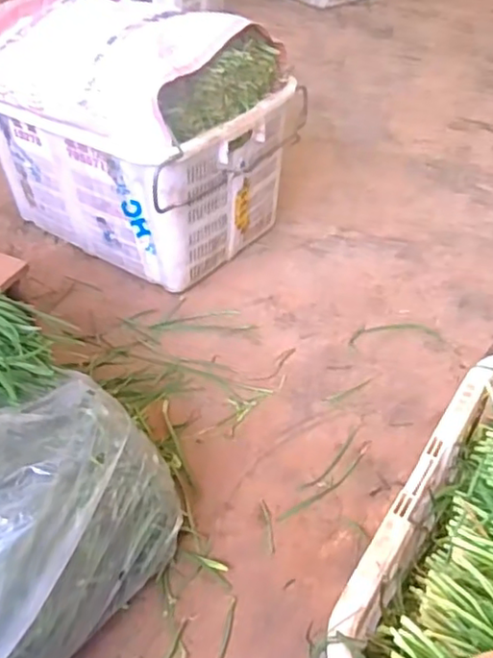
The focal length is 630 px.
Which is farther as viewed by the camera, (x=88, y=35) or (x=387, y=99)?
(x=387, y=99)

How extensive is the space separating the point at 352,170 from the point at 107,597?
5.123 ft

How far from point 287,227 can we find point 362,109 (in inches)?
35.41

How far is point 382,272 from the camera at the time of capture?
154.7cm

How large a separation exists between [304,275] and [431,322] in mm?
331

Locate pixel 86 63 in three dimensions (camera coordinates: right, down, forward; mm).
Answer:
(-307, -501, 1231)

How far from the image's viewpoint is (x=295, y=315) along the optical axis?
1.437 meters

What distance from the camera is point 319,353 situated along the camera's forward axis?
1325mm

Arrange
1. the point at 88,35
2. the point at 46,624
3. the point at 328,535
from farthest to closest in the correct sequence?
the point at 88,35, the point at 328,535, the point at 46,624

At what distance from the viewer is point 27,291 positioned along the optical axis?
1541mm

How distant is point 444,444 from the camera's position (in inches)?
25.88

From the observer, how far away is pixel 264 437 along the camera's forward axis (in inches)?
45.26

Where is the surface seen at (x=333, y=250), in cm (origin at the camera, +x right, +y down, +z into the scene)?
(22.3, -19.8, 164.1)

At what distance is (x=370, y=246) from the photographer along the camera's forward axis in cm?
163.9

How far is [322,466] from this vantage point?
1097 mm

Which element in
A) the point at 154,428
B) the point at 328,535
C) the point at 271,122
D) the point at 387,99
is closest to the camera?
the point at 328,535

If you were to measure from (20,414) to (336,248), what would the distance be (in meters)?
1.029

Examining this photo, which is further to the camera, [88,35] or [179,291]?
[179,291]

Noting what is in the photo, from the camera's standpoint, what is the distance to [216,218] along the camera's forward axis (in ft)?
4.730

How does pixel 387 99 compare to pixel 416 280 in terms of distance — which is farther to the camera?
pixel 387 99

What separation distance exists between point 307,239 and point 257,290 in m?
0.261

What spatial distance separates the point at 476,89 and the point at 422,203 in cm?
81.6

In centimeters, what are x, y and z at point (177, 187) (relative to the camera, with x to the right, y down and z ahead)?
(-13.9, -27.8, 127.3)
